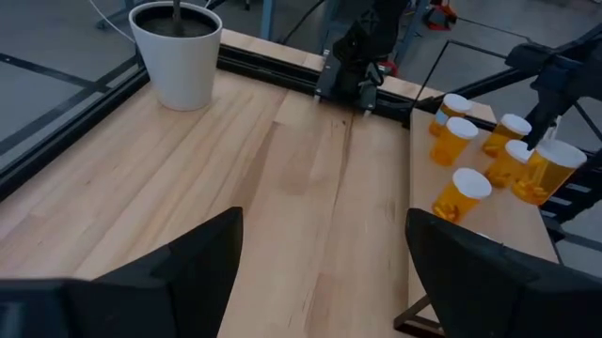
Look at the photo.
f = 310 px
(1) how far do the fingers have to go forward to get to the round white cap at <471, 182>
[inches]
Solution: 9.8in forward.
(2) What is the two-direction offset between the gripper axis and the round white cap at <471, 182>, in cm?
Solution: Go 19.5cm to the right and 8.3cm down.
